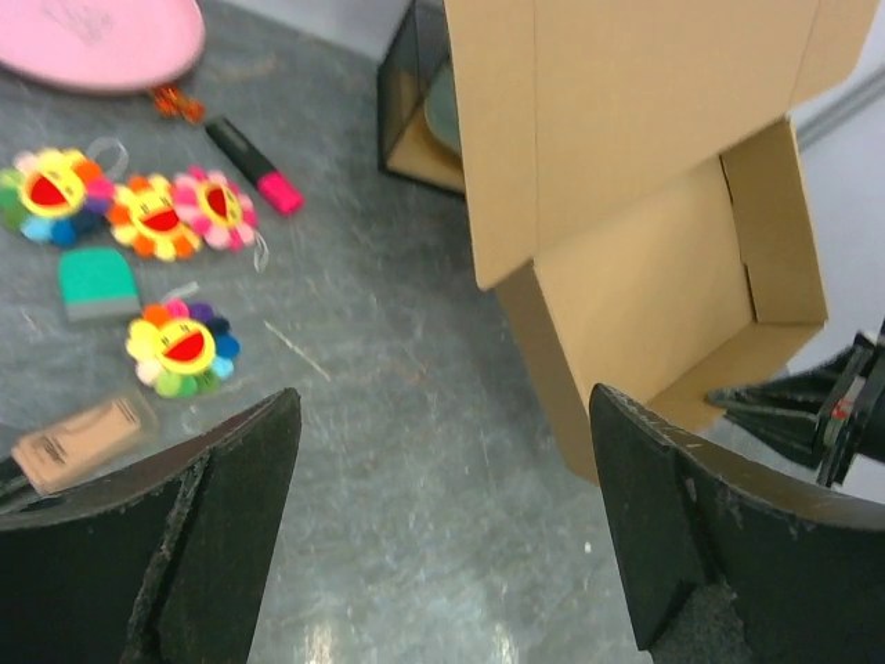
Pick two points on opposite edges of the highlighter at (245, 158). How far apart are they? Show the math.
Physical size ≈ 10.8 cm
Endpoints: (209, 122), (297, 210)
Size in pixels = √((297 - 209)² + (210 - 122)²) = 124 px
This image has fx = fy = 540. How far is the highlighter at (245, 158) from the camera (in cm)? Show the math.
Depth = focal length · physical size / size in pixels = 540 · 10.8 / 124 = 47.0 cm
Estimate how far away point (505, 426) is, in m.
0.50
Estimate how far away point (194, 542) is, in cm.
9.0
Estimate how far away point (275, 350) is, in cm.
42.1
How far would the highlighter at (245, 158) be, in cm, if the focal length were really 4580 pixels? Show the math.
Depth = focal length · physical size / size in pixels = 4580 · 10.8 / 124 = 398.9 cm
